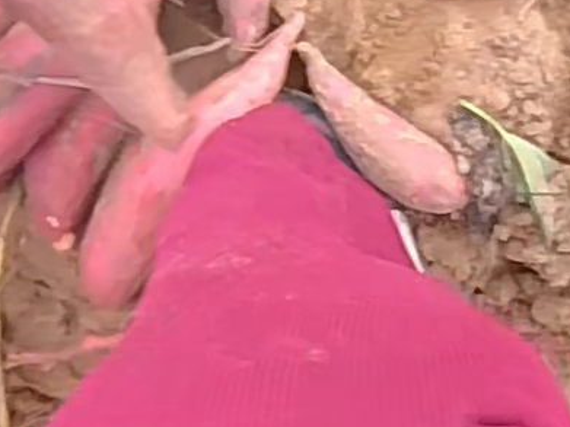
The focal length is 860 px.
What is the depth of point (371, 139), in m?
0.525
